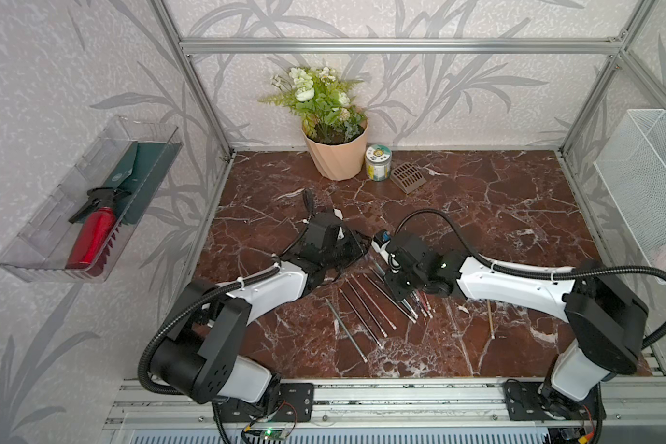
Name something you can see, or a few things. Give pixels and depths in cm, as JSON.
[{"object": "dark blue pencil", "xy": [359, 317], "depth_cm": 86.6}, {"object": "blue striped pencil", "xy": [372, 318], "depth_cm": 86.5}, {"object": "red striped pencil", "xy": [374, 303], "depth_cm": 88.7}, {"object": "terracotta pot with plant", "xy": [334, 130], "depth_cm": 105.9}, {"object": "aluminium base rail", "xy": [630, 399], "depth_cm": 76.4}, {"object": "yellow green tin can", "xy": [378, 157], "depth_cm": 109.2}]
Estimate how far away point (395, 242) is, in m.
0.69
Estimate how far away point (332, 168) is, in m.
1.08
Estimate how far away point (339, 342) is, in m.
0.83
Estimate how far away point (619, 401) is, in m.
0.76
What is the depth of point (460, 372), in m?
0.79
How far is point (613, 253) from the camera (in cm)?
103.4
